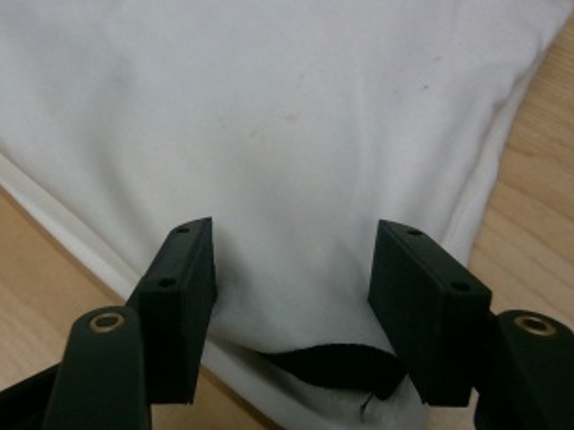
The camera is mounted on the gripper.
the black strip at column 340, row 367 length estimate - 0.026 m.
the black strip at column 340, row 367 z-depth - 0.086 m.
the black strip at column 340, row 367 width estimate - 0.010 m.
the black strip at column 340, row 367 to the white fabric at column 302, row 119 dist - 0.079 m.
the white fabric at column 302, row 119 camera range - 0.132 m.
